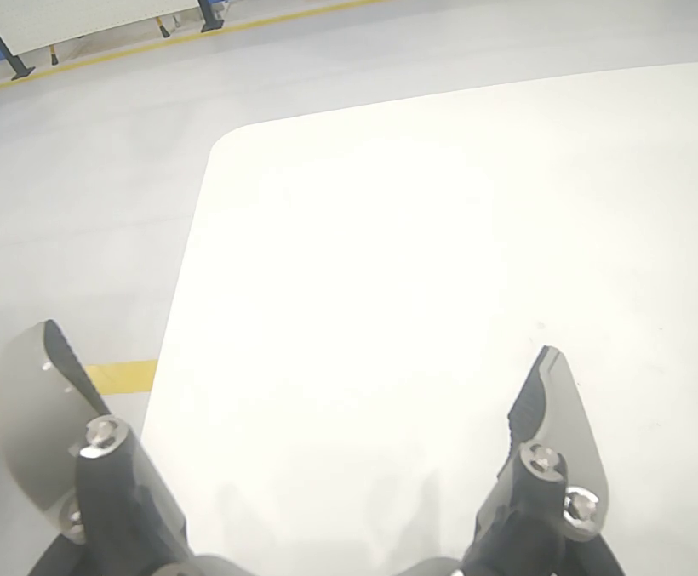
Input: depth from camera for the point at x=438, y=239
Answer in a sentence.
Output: The estimated depth of the point at x=438, y=239 from the camera is 375 mm.
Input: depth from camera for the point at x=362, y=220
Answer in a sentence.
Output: The estimated depth of the point at x=362, y=220 from the camera is 404 mm.
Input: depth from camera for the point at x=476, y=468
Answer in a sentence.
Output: The estimated depth of the point at x=476, y=468 from the camera is 245 mm.
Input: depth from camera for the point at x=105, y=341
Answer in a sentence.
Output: The estimated depth of the point at x=105, y=341 from the camera is 1238 mm.
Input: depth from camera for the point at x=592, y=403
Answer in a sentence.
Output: The estimated depth of the point at x=592, y=403 from the camera is 263 mm.
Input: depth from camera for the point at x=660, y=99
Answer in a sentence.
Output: The estimated depth of the point at x=660, y=99 from the camera is 475 mm.
